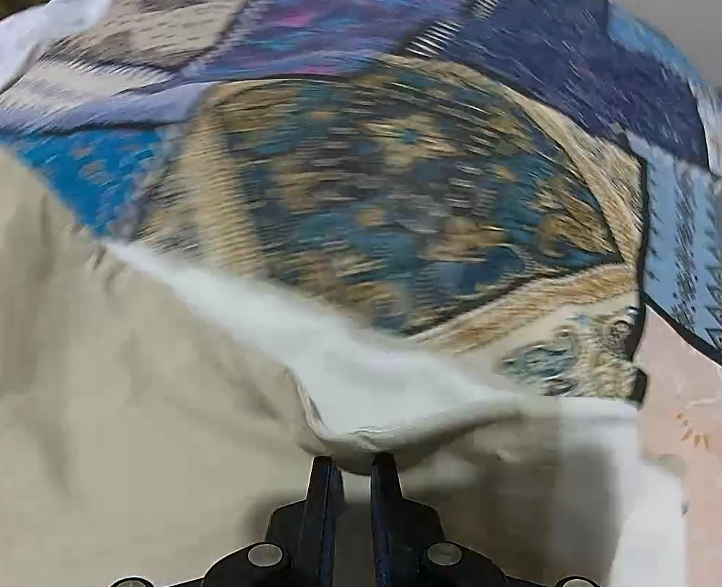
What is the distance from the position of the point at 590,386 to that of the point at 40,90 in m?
0.513

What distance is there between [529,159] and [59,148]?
0.306 metres

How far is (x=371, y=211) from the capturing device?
0.569 ft

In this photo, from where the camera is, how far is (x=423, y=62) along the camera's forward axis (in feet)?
0.757

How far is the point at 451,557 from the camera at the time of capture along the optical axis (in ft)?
0.229

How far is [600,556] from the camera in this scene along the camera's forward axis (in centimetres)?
10.0

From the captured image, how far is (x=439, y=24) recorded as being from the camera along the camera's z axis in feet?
0.917

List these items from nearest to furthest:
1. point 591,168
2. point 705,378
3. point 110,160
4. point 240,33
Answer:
point 705,378
point 591,168
point 110,160
point 240,33

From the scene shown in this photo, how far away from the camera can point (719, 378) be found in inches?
6.27

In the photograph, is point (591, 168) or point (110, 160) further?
point (110, 160)

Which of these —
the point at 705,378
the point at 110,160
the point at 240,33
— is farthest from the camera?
the point at 240,33

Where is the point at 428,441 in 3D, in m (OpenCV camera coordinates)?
(0.019, 0.041, 0.117)

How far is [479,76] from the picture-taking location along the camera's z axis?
0.225m

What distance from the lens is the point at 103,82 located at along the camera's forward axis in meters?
0.326

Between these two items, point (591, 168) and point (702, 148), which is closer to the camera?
point (591, 168)

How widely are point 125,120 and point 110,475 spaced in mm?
220

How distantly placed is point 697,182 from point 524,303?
0.186m

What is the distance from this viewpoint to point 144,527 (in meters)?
0.115

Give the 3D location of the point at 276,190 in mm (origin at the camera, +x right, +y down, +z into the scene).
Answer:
(-35, -44, 183)

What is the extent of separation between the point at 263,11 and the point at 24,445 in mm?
412

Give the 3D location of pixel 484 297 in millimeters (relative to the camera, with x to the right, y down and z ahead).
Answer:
(46, 1, 161)

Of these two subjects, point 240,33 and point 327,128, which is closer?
point 327,128

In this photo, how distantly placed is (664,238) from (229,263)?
0.699 feet
